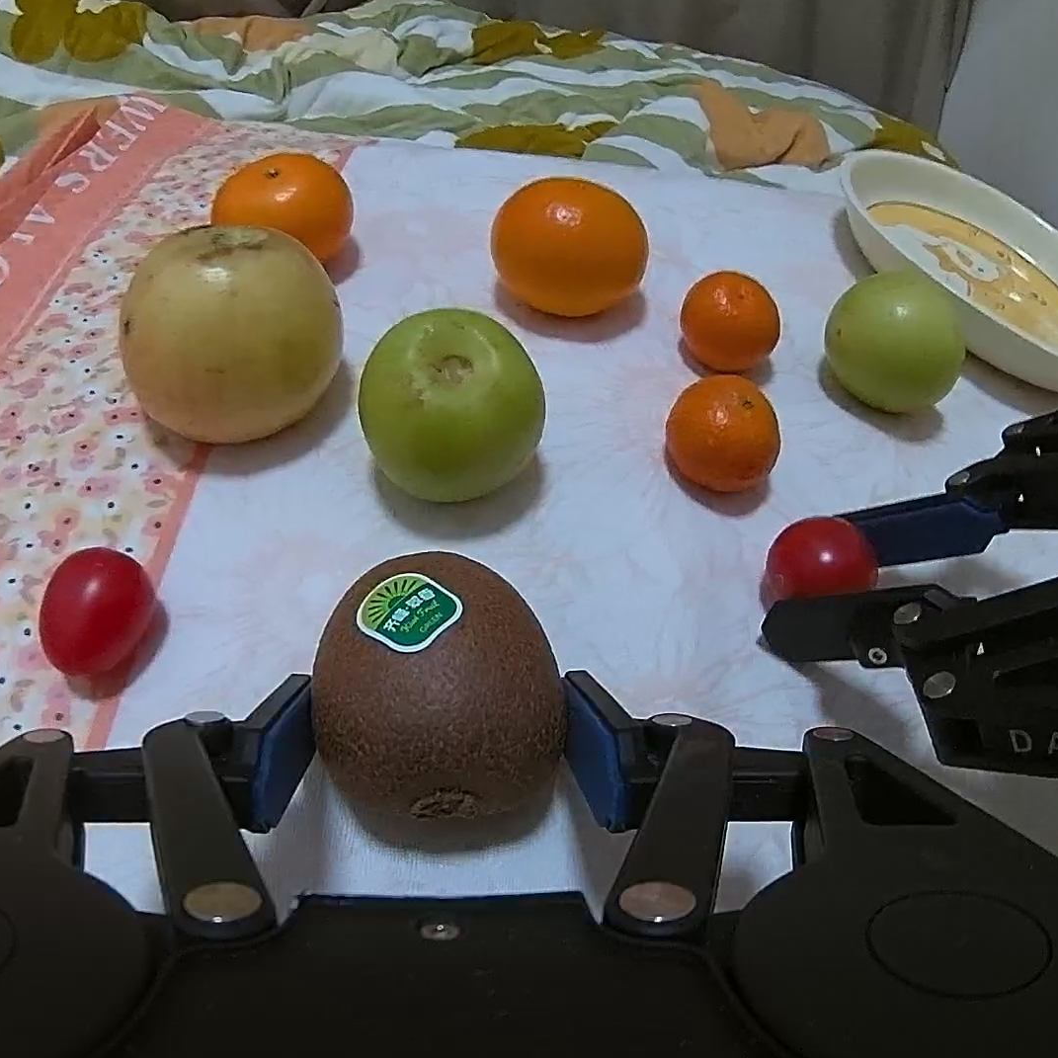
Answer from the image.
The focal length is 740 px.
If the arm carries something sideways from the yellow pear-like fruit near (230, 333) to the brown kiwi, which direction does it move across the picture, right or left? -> right
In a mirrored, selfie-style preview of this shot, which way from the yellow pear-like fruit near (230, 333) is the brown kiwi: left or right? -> left
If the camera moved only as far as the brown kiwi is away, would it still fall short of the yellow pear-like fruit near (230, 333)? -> yes
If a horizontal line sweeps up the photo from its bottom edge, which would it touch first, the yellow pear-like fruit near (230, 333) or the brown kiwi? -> the brown kiwi
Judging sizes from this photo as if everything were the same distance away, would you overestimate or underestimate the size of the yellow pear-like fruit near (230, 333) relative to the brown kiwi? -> underestimate
